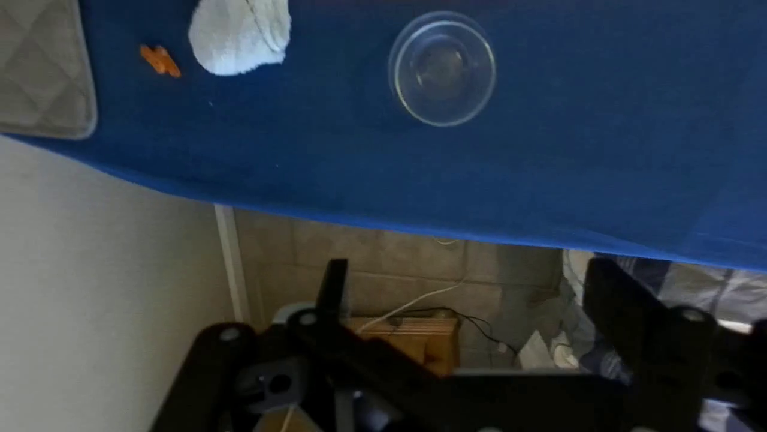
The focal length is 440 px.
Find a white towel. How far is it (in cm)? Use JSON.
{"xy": [241, 27], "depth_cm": 37.1}
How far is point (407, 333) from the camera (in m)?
1.673
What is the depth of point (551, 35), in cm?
39.6
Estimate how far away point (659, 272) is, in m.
0.819
